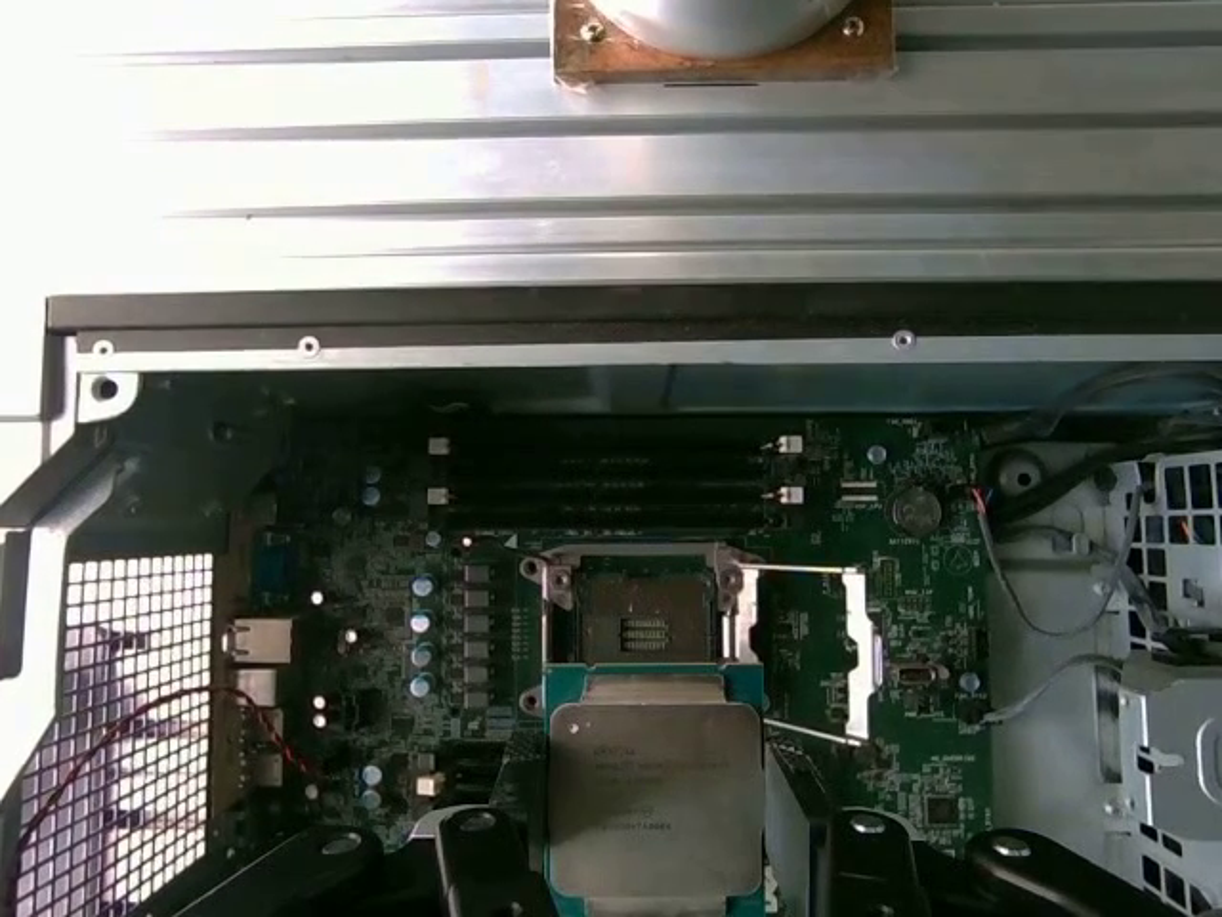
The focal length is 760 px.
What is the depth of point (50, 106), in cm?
35.7
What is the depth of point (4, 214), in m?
0.354
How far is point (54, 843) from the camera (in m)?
0.206
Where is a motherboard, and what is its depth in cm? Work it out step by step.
Location: (409, 543)
Edge pixels: (294, 629), (985, 634)
Size in pixels = sqrt((985 - 294)^2 + (634 - 629)^2) = 691 px
Physical size: about 28.3 cm
Depth = focal length * physical size / size in pixels = 760 * 28.3 / 691 = 31.1 cm
